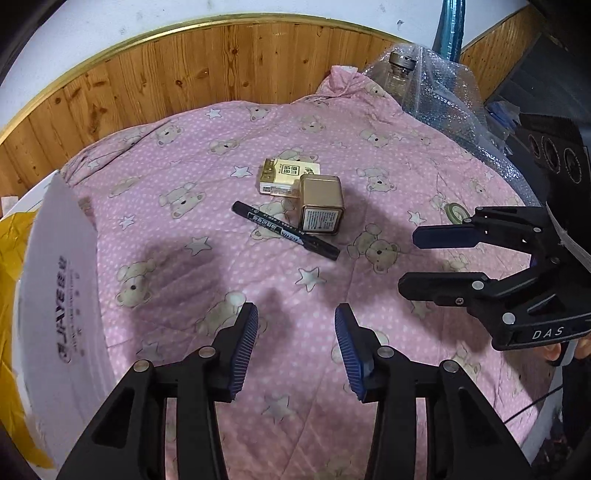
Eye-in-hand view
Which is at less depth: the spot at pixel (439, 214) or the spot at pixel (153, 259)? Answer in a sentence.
Looking at the spot at pixel (439, 214) and the spot at pixel (153, 259), the camera sits closer to the spot at pixel (153, 259).
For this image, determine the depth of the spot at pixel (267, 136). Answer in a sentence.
The spot at pixel (267, 136) is at a depth of 34.9 centimetres.
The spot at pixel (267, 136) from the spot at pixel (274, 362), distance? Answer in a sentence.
Measured in 3D, the distance from the spot at pixel (267, 136) to the spot at pixel (274, 362) is 33.8 centimetres.
